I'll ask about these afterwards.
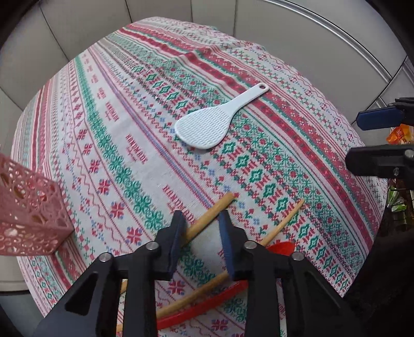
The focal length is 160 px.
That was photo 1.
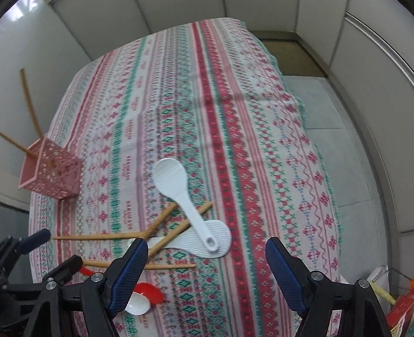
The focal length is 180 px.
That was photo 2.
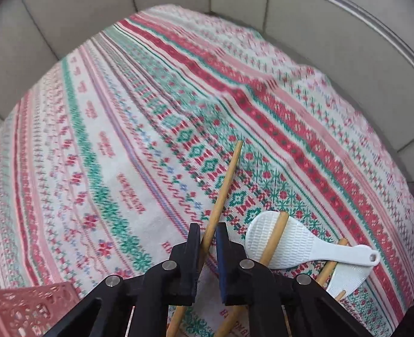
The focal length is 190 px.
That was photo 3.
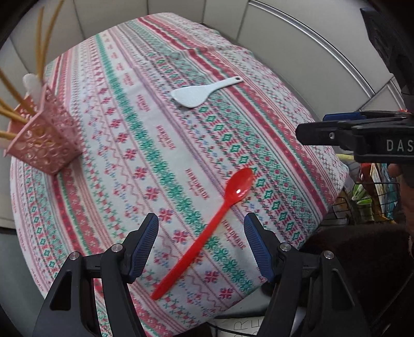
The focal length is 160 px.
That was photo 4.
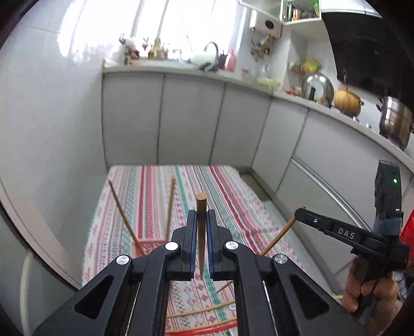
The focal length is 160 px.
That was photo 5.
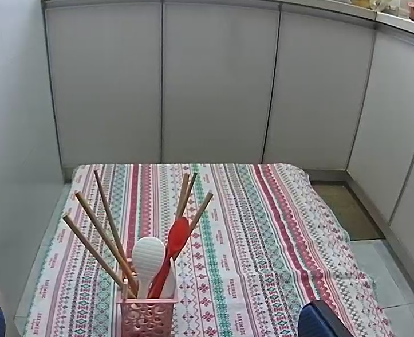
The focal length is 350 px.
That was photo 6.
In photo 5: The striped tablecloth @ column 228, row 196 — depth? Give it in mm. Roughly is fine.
about 605mm
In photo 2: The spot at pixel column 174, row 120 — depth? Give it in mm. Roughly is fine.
about 273mm
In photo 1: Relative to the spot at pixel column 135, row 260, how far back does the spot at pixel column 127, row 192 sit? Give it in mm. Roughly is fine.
about 69mm
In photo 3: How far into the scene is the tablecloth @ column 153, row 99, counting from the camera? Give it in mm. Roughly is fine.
about 196mm
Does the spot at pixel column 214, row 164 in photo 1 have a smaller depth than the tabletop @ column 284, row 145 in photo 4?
yes
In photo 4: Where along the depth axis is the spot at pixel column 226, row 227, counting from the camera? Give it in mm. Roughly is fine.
about 172mm
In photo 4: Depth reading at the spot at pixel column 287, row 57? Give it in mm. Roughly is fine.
about 516mm
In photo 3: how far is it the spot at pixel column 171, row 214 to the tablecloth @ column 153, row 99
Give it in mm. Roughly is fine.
about 132mm
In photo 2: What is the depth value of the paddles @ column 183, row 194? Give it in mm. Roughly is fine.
about 222mm
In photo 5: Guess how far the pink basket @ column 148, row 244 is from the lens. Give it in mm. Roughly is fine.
about 284mm
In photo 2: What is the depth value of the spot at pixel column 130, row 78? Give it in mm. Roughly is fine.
about 361mm
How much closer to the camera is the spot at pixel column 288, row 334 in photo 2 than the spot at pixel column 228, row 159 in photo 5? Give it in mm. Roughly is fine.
1146mm
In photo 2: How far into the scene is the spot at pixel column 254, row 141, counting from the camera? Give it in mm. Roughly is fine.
about 239mm
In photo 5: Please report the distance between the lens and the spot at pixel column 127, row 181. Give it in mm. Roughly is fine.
about 567mm
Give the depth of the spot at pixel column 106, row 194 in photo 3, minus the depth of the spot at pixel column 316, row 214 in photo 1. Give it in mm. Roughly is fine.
28mm
